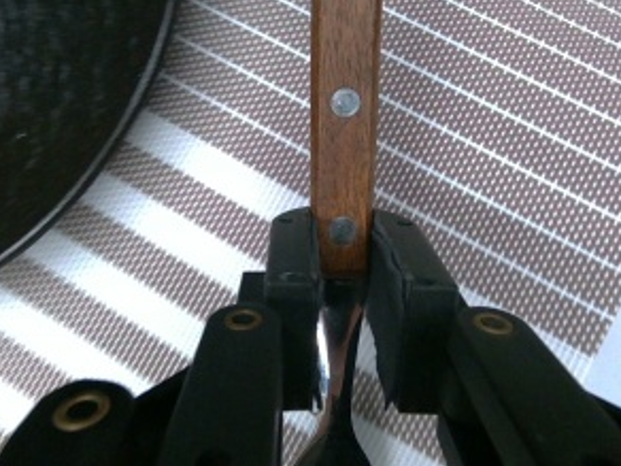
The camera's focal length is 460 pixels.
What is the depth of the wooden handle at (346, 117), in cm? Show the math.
Actual size ≈ 1.2 cm
Endpoints: (310, 116), (374, 118)
Size in pixels = √((374 − 310)² + (118 − 116)²) = 64 px
Depth = focal length × actual size ÷ size in pixels = 460 × 1.2 ÷ 64 = 8.6 cm
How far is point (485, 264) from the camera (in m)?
0.130
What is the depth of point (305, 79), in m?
0.140
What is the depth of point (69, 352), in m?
0.135
